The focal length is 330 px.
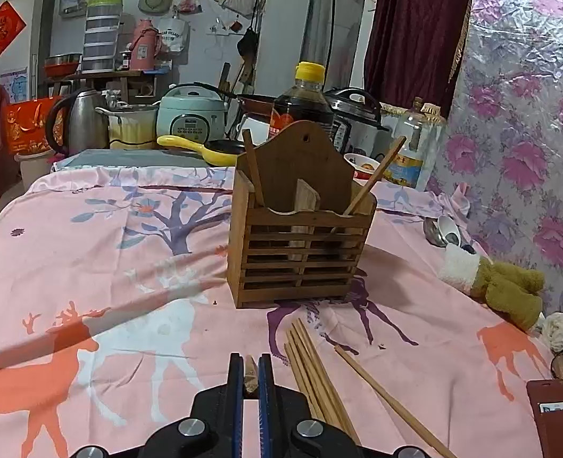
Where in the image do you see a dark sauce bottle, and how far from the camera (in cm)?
(305, 100), 36.3 cm

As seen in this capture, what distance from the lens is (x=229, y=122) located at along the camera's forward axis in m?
1.014

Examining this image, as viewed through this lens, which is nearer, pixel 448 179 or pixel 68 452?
pixel 68 452

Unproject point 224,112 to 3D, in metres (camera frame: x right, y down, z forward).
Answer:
(-0.168, -0.369, 0.973)

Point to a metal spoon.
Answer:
[436, 231]

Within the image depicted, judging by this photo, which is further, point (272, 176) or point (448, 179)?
point (448, 179)

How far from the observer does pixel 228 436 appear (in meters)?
0.069

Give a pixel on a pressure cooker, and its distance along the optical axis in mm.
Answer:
(357, 116), 1029 mm

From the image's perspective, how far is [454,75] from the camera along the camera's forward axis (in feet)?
2.395

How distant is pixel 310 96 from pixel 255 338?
0.278 metres

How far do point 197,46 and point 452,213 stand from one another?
218.0cm

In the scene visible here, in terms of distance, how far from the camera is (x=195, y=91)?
3.153 ft

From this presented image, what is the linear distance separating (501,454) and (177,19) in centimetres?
266.8

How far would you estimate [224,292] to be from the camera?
1.207ft

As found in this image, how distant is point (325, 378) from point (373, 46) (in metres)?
1.215

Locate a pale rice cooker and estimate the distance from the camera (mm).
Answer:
(190, 113), 897 mm

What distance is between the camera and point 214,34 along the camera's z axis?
2133mm

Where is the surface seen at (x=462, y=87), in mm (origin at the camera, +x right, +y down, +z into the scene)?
(483, -392, 719)

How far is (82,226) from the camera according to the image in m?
0.436

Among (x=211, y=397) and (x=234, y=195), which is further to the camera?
(x=234, y=195)

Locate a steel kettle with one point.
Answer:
[83,119]

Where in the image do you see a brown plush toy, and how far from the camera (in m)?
[507, 286], 0.411 m

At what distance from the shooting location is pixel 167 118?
90.2 cm
